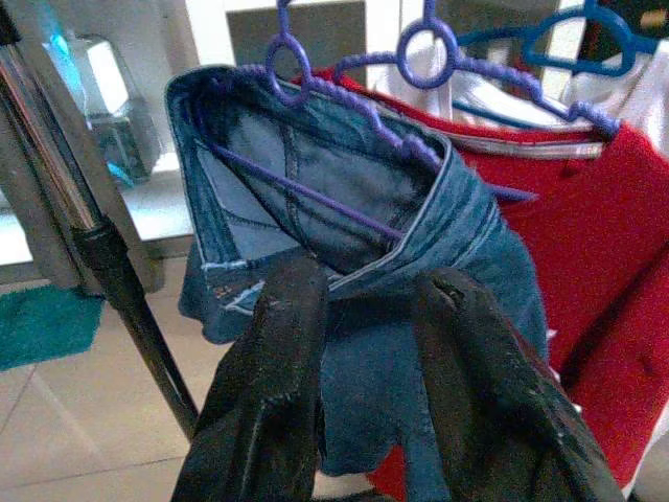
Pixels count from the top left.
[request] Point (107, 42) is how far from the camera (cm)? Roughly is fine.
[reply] ~102 centimetres
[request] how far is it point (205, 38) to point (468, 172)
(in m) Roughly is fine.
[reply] ~0.65 metres
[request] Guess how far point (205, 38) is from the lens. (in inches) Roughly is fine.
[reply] ~27 inches
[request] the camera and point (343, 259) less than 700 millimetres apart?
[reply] Yes
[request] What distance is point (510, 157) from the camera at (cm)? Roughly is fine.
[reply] ~25 centimetres
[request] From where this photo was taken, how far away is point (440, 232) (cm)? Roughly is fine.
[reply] ~20 centimetres
